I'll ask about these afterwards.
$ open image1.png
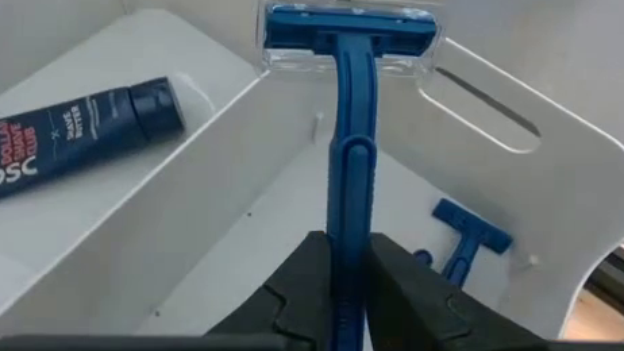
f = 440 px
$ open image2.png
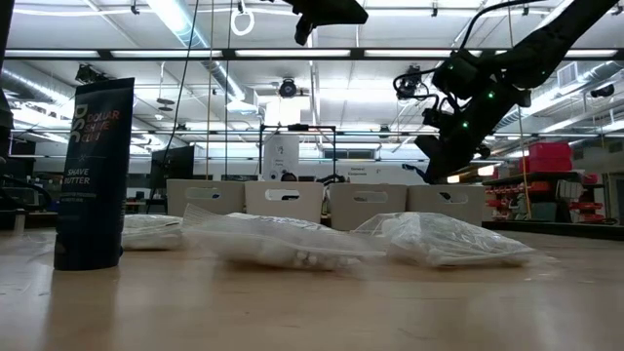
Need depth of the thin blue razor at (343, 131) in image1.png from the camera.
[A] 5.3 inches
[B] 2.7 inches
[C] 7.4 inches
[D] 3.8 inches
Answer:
[D] 3.8 inches
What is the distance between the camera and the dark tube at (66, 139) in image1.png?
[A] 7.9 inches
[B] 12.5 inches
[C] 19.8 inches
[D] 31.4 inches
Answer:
[A] 7.9 inches
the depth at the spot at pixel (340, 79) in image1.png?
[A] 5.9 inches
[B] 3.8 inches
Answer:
[B] 3.8 inches
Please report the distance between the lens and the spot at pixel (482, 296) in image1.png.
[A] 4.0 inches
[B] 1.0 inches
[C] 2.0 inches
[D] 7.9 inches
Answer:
[D] 7.9 inches
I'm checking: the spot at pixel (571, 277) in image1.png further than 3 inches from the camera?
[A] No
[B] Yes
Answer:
[B] Yes
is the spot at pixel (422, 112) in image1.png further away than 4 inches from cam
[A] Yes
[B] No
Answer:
[A] Yes
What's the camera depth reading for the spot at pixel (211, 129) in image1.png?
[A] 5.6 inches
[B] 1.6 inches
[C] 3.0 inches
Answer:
[A] 5.6 inches
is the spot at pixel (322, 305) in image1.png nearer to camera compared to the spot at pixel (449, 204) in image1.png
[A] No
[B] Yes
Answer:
[B] Yes
